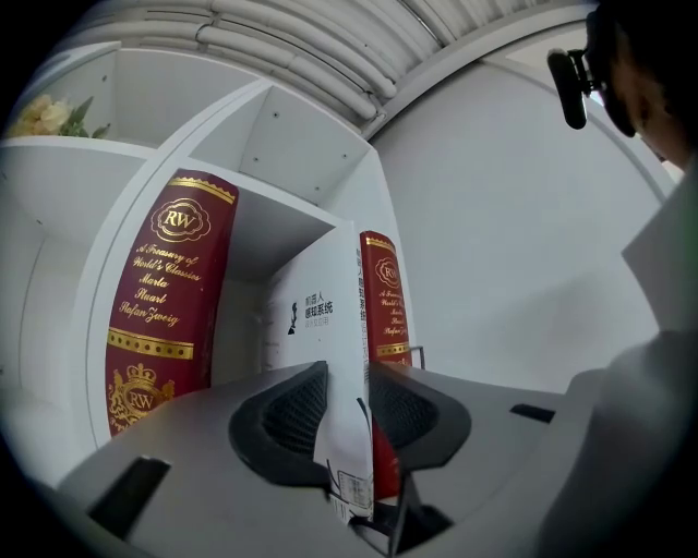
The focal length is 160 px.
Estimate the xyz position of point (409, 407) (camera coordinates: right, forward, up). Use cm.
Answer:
(2.6, 5.8, -5.5)

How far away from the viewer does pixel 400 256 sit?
0.251m

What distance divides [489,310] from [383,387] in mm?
485

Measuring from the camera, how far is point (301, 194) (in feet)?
1.503

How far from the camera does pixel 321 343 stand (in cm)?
11.8

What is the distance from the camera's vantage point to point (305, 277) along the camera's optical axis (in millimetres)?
148

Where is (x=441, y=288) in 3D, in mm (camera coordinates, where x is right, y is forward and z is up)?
(301, 504, -30)

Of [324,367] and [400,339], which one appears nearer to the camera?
[324,367]

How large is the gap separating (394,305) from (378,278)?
2.7 cm

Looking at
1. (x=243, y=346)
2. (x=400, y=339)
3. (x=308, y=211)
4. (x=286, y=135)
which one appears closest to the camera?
(x=400, y=339)

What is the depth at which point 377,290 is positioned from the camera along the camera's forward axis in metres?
0.134

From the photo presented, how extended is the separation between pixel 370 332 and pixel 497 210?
0.586 metres

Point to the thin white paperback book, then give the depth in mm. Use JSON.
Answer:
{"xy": [328, 316], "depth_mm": 120}

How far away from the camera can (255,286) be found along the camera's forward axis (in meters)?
0.284

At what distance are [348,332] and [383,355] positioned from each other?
3.6 cm

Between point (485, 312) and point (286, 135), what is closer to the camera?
point (286, 135)

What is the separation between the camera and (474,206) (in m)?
0.453

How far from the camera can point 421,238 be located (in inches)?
23.32
